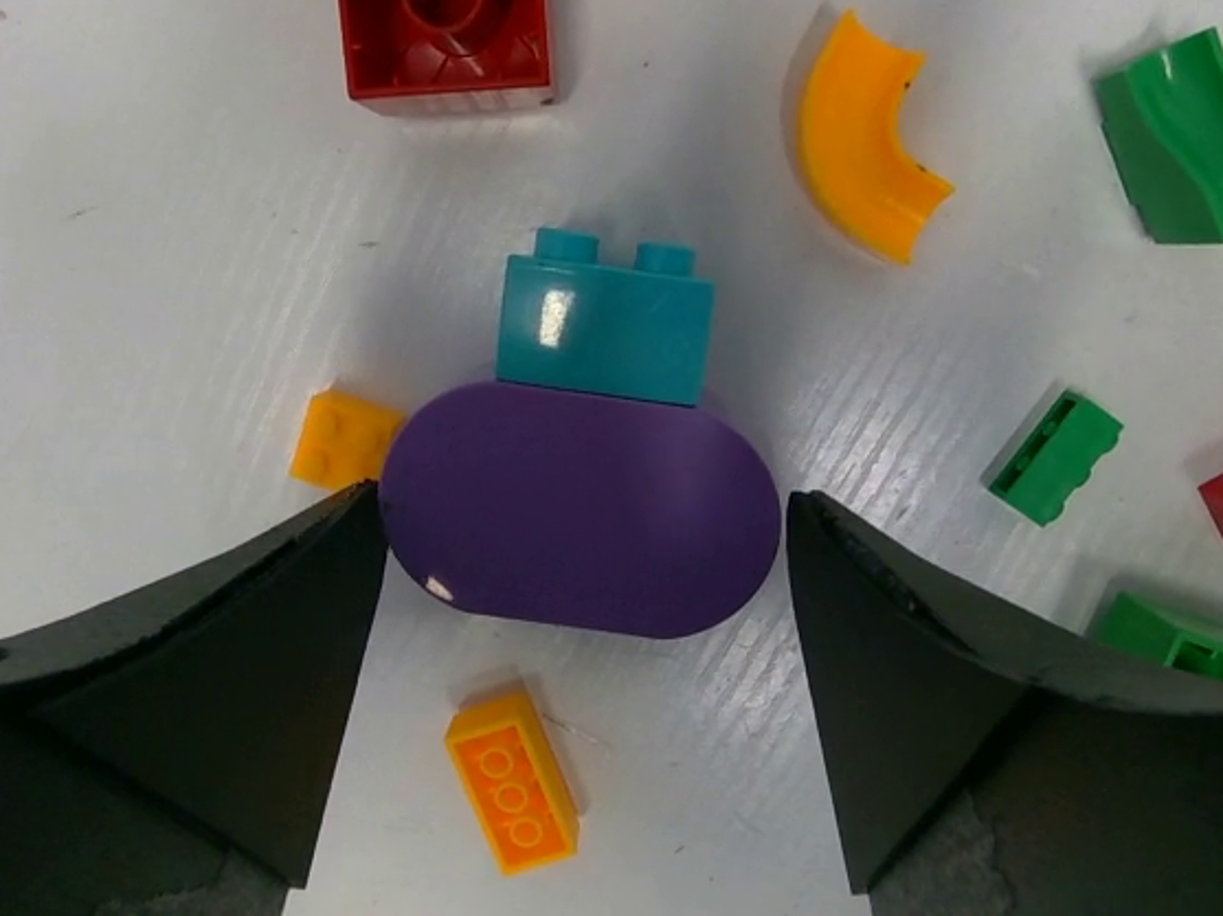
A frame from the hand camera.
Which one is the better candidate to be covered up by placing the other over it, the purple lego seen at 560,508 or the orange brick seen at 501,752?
The orange brick.

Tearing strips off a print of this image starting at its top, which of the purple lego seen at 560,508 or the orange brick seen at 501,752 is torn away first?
The purple lego.

